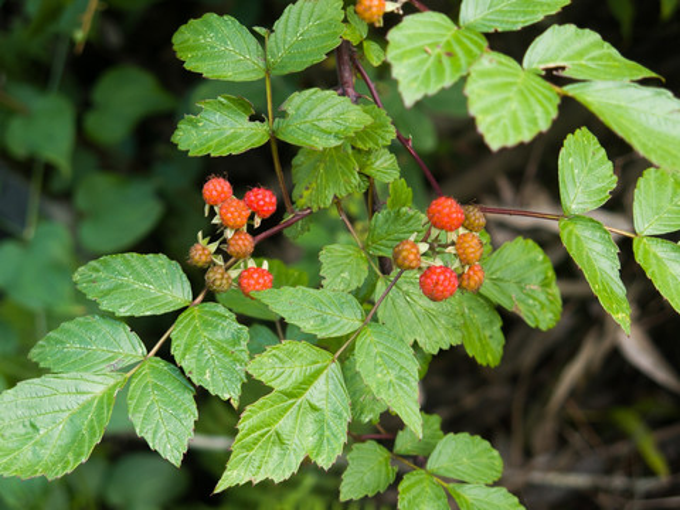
Does the cluster of red berries at (233, 237) sit beyond the 70 cm mark from the camera? (Y/N)
N

Guess how far the red raspberry at (438, 282) is from the lens. Reply in plain English.
Estimated at 33 cm.

Estimate how far the red raspberry at (438, 282) lies from the thorny stem at (544, 217) in the physical scene. Reply in plain English.
Around 5 cm, point to point.

How far off is the spot at pixel (182, 418) from whoever took this picture? Reply in plain English.
Approximately 34 cm.

Could you estimate how far the green leaf at (291, 415) is from the camera? Reply in plain English.
34 cm, roughly.

